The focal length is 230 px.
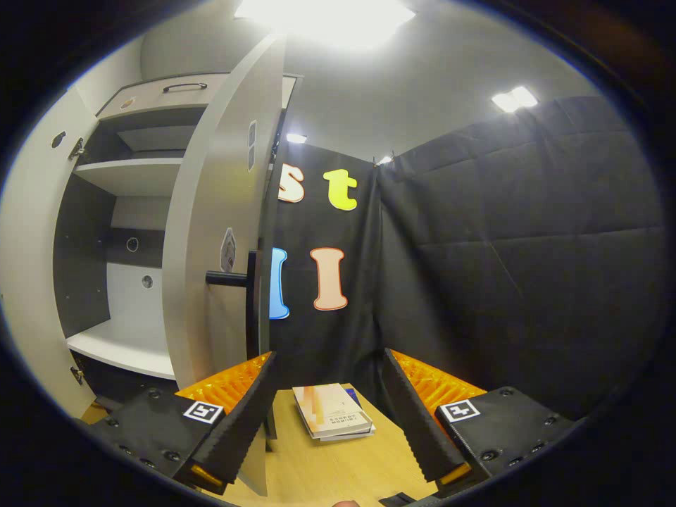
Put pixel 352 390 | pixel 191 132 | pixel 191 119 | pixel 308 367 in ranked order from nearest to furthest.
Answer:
pixel 191 119
pixel 191 132
pixel 352 390
pixel 308 367

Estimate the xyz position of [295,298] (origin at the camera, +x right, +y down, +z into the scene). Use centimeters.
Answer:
(-17.6, 21.5, 90.9)

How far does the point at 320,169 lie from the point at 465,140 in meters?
0.780

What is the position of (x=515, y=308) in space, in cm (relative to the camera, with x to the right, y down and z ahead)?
(59.4, 20.2, 56.0)

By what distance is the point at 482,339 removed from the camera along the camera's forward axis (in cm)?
63.4

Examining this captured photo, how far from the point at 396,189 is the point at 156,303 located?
122.0 cm

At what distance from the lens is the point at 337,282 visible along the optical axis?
1039 millimetres

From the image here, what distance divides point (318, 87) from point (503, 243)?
1.848 meters

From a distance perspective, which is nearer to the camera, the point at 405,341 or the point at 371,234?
the point at 405,341

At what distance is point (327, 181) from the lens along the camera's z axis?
1.164 m

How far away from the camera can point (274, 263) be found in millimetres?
840

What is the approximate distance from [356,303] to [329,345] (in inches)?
10.44

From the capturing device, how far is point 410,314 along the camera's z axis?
92.8cm

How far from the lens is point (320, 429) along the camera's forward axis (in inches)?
16.16

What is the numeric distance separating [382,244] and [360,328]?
0.502 meters

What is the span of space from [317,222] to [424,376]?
3.280ft

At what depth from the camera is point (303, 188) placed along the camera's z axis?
1.074 m

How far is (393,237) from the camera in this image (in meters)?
1.118

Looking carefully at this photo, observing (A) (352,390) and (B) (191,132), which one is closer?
(B) (191,132)

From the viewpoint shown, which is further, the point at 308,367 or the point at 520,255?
the point at 308,367

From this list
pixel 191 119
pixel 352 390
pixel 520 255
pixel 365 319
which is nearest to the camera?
pixel 191 119

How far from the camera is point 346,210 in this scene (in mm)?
1170

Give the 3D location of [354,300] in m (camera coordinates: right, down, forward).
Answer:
(0.082, 0.257, 1.069)
